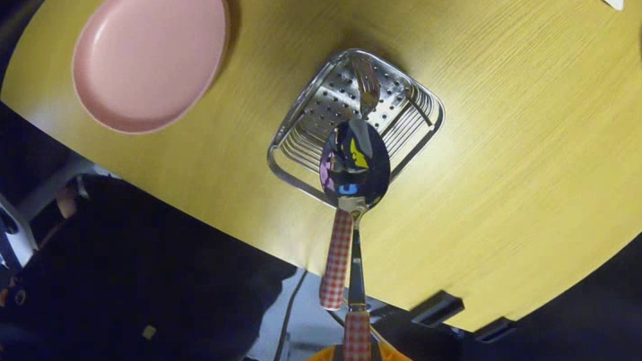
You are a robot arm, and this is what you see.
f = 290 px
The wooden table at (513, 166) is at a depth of 25 cm.
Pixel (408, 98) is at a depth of 24 cm.
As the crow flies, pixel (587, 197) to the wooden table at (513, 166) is 13 cm.
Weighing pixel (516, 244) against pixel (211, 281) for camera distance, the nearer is pixel (516, 244).
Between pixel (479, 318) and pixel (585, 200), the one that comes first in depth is pixel (585, 200).
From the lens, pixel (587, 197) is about 25 cm away.
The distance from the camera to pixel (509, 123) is 23 cm.
